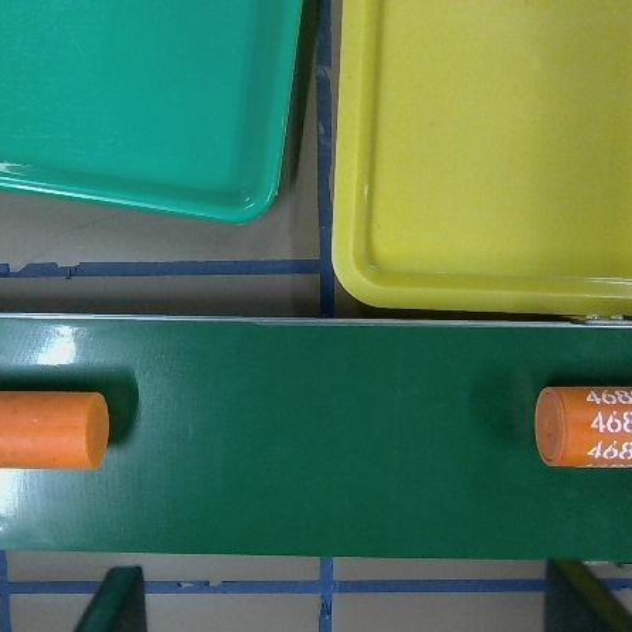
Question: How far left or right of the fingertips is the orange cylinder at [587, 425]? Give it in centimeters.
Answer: right: 15.4

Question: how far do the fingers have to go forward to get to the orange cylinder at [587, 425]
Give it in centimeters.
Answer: 21.2

